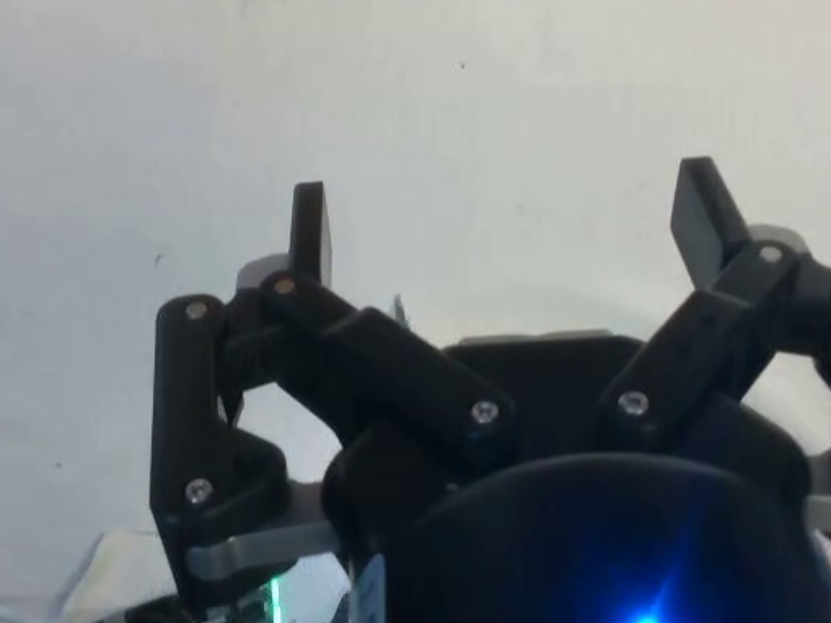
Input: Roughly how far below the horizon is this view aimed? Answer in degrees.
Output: About 47°
